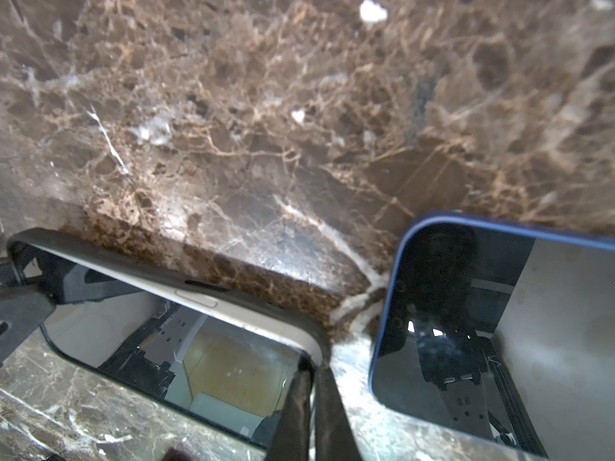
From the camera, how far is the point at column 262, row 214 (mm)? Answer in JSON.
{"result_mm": 97}
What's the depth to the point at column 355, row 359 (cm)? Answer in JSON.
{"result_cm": 10.5}
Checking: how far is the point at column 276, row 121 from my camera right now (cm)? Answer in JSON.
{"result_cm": 8.5}
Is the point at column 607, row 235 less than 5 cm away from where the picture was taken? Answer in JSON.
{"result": false}
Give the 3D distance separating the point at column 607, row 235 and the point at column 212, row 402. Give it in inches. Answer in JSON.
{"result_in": 6.3}
